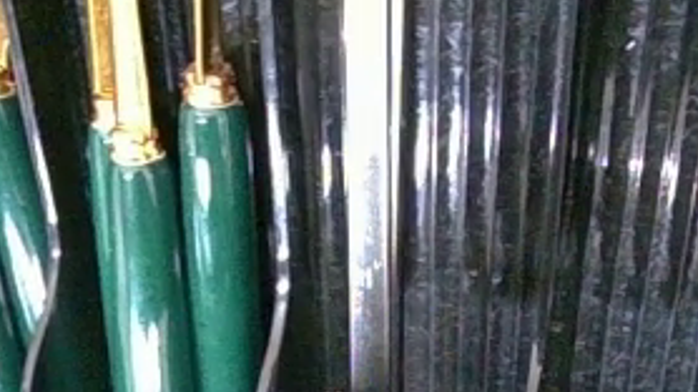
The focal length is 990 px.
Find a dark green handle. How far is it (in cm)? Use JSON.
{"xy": [214, 136], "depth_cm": 15.0}
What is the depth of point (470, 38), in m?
0.14
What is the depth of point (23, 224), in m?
0.17
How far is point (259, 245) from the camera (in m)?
0.17
